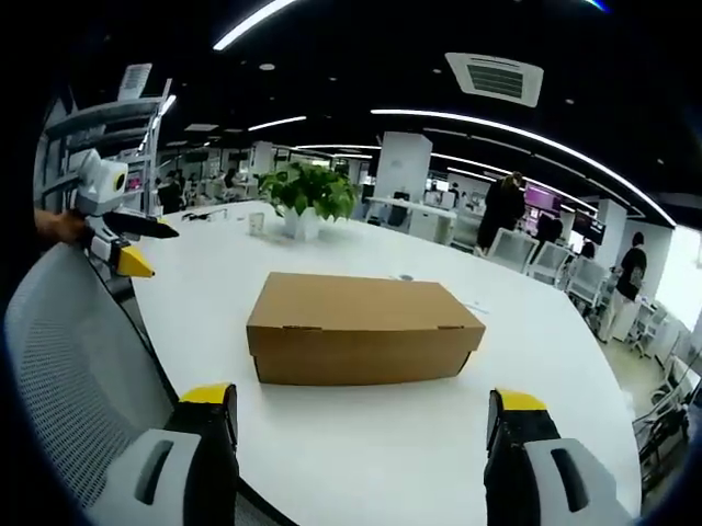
From the look of it, point (362, 436) is 21.7 centimeters from the camera.
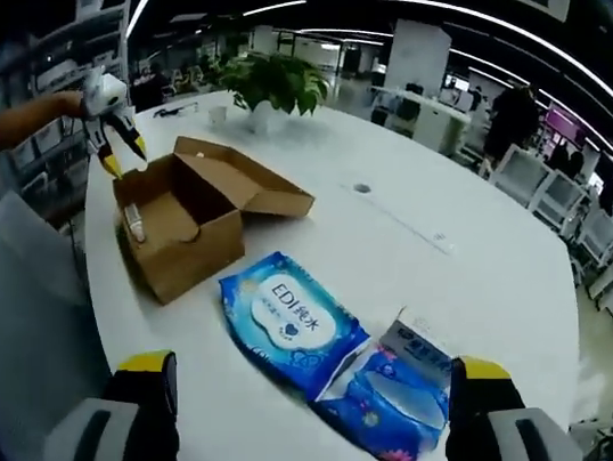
From the look of it, point (201, 79) is 486.2 centimeters from the camera.
